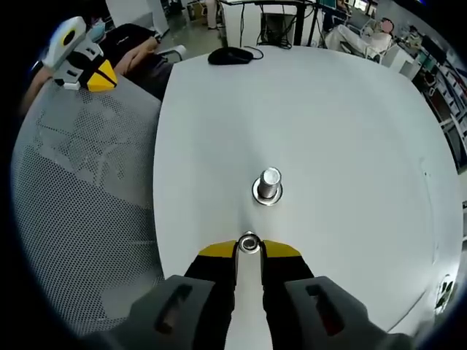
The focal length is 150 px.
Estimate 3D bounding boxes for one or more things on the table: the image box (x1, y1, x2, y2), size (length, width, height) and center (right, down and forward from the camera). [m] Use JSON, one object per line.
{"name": "silver metal bolt", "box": [252, 167, 282, 206], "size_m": [0.035, 0.026, 0.070], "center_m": [0.037, 0.017, 0.164]}

